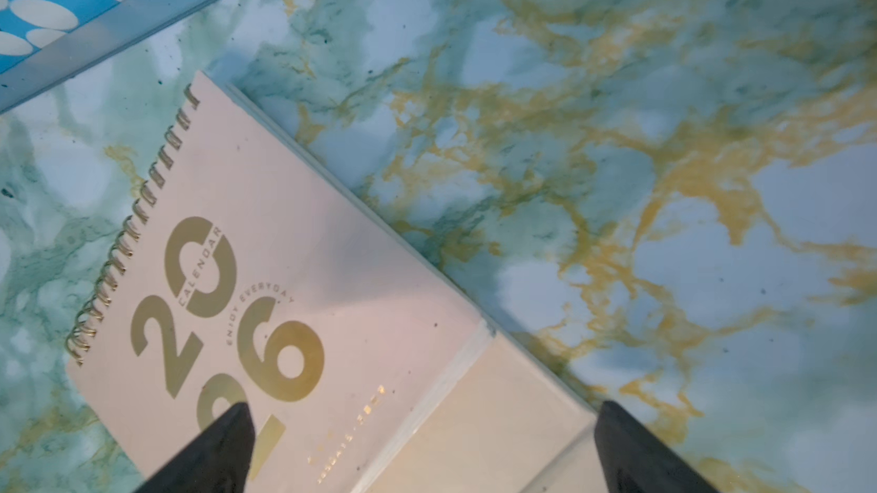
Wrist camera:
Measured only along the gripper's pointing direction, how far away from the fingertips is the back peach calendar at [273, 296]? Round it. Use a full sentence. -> For the fingertips to be even with the back peach calendar at [273, 296], the arm must advance 4cm.
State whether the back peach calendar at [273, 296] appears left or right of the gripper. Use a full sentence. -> Aligning the TCP with the back peach calendar at [273, 296] requires a shift to the left.
